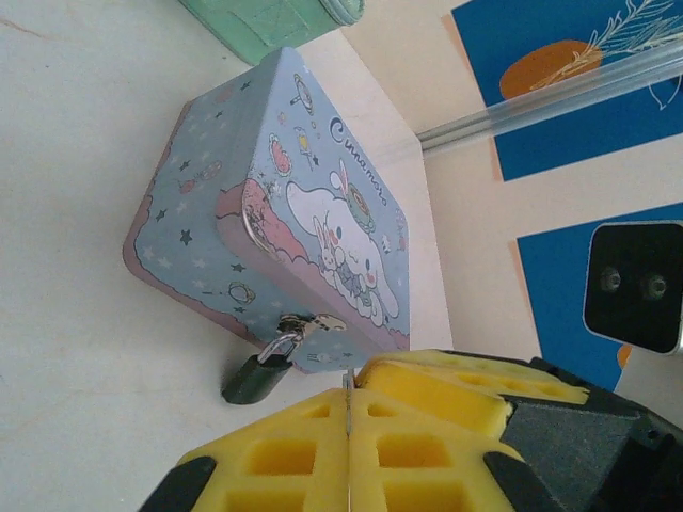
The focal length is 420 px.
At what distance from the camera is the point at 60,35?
188 millimetres

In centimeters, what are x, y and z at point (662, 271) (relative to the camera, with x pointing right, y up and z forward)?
(10.1, -0.5, 13.1)

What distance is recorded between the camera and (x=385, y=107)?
644mm

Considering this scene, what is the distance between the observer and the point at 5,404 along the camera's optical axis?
14.0 centimetres

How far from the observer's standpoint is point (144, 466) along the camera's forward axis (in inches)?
7.03

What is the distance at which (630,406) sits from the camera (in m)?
0.115

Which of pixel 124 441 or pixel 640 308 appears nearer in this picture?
pixel 640 308

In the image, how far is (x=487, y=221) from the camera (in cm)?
77.2

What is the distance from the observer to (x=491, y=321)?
28.58 inches

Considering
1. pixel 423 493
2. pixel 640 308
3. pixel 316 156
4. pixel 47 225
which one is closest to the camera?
pixel 423 493

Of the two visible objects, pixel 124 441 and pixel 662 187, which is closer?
pixel 124 441

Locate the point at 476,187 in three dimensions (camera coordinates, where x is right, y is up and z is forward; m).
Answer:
(0.255, 0.129, 0.795)

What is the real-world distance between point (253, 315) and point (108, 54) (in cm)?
15.1

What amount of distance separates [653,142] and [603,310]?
0.698 metres

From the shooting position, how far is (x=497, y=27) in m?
0.612

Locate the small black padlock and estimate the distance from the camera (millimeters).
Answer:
(254,380), 221 millimeters

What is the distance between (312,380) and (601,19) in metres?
0.671

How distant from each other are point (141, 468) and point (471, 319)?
0.646 meters

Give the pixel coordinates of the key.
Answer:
(347, 382)

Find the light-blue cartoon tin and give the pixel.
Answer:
(311, 213)
